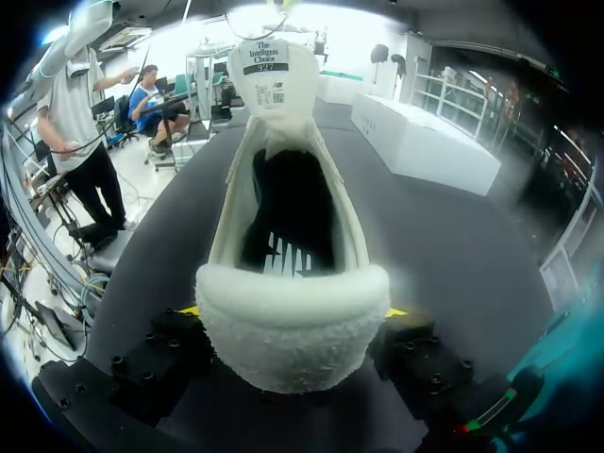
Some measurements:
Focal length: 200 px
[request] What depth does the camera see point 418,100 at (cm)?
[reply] It's roughly 329.9 centimeters from the lens.
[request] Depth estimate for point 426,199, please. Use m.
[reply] 0.264 meters, roughly.
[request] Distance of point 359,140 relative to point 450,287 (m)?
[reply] Close to 0.375 meters.
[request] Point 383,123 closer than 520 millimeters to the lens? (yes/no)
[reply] yes
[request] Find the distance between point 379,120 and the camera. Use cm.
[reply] That's 34.7 centimeters.
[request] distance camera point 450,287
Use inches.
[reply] I'd say 6.1 inches.
